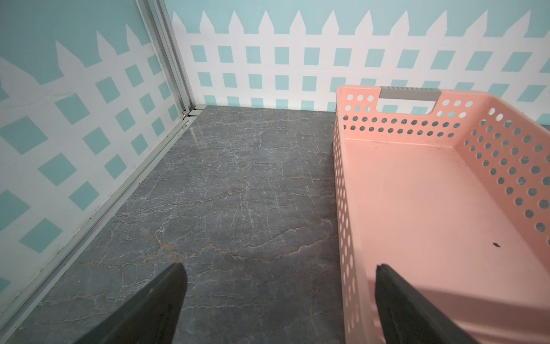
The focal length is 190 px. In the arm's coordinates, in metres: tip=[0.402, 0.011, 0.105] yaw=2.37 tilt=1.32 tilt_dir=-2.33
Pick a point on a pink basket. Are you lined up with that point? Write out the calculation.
Pink basket: at (417, 208)
Where the gripper would land if lowered vertically: (278, 327)
Error right in the image ~ 0.167 m
Error up in the image ~ 0.104 m
Image right, in the arm's axes = (cos(yaw), sin(yaw)) = (cos(2.37), sin(2.37)) = (-0.717, 0.697)
Image up, in the arm's axes = (-sin(yaw), cos(yaw)) = (-0.697, -0.717)
Move = error right * image right + error up * image up = 0.167 * (-0.717, 0.697) + 0.104 * (-0.697, -0.717) = (-0.192, 0.042) m
Goal = tip + move = (0.402, 0.011) + (-0.192, 0.042) = (0.210, 0.053) m
Length of the move = sqrt((-0.192)**2 + 0.042**2) = 0.197 m
Lined up (within 0.02 m)? 0.197 >= 0.02, so no
